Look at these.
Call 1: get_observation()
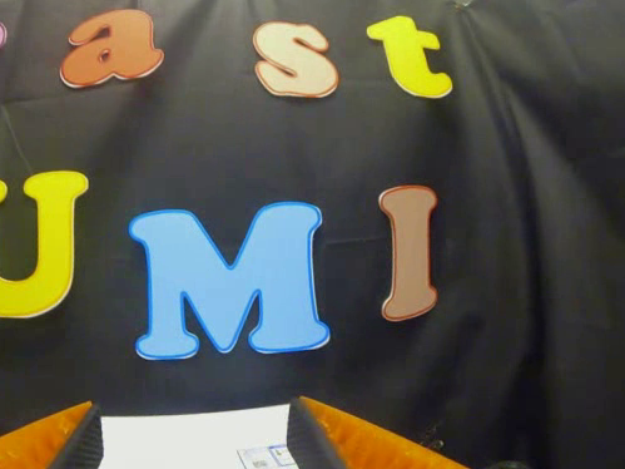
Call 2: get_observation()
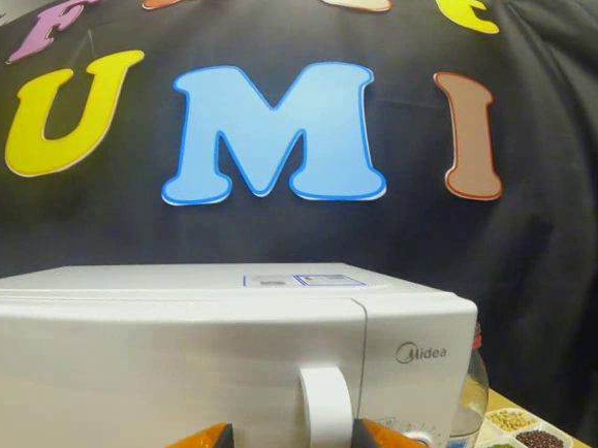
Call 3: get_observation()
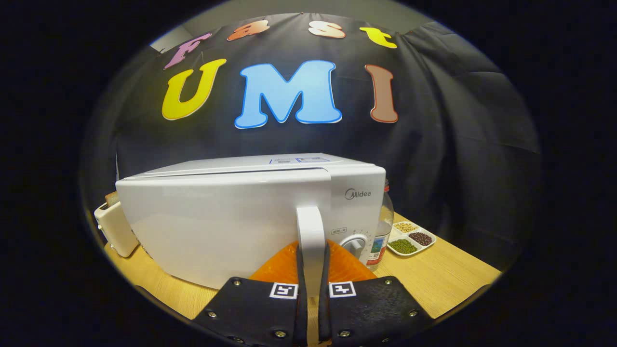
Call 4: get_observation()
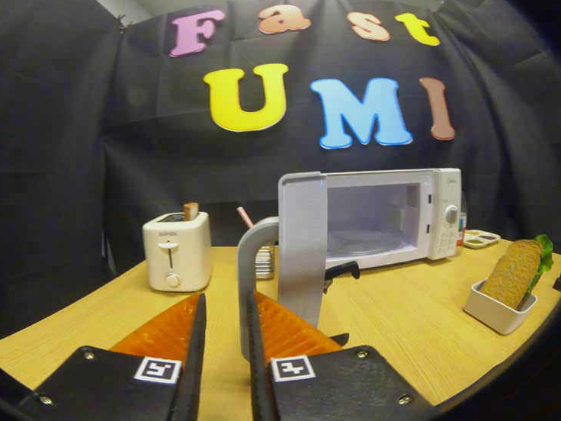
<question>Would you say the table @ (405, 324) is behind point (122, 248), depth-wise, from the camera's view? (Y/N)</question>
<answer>N</answer>
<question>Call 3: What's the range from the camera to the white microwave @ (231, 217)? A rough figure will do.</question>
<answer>It's 13 cm away.</answer>
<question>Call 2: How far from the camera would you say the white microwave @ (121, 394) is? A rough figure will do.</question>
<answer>The depth is 13 cm.</answer>
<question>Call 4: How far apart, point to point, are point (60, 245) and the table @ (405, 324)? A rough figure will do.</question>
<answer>94 cm</answer>
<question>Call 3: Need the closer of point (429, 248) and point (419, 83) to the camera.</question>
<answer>Point (429, 248) is closer.</answer>
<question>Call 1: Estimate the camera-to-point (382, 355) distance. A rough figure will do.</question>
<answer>Its depth is about 77 cm.</answer>
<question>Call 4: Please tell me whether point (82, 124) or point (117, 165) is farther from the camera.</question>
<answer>It's point (117, 165).</answer>
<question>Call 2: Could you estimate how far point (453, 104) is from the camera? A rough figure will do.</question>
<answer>Looks like 57 cm.</answer>
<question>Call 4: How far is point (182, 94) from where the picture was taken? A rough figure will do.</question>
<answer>Somewhere near 79 cm.</answer>
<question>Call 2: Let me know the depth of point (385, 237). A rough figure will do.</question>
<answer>Around 52 cm.</answer>
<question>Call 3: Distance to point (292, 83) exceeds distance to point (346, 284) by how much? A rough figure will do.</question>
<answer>It's 36 cm deeper.</answer>
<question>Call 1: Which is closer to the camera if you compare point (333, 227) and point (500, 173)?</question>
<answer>That's point (333, 227).</answer>
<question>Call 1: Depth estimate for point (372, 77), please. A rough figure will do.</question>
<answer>Somewhere near 86 cm.</answer>
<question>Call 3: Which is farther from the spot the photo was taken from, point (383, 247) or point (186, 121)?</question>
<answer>point (186, 121)</answer>
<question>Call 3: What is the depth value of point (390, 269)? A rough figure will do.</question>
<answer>25 cm from the camera.</answer>
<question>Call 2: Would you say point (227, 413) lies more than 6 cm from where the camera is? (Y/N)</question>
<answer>Y</answer>
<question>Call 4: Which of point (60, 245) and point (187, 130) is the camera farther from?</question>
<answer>point (187, 130)</answer>
